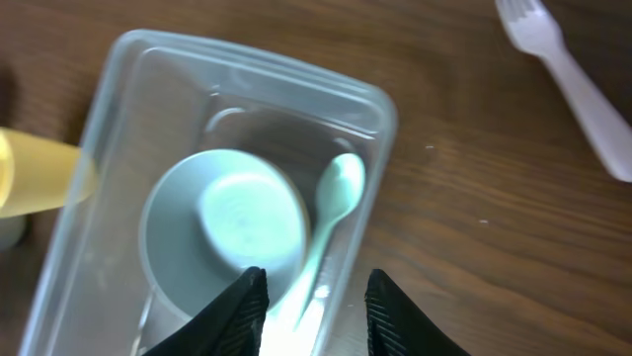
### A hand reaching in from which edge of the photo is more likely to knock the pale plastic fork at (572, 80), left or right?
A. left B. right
B. right

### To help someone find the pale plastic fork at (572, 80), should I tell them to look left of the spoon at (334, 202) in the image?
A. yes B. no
B. no

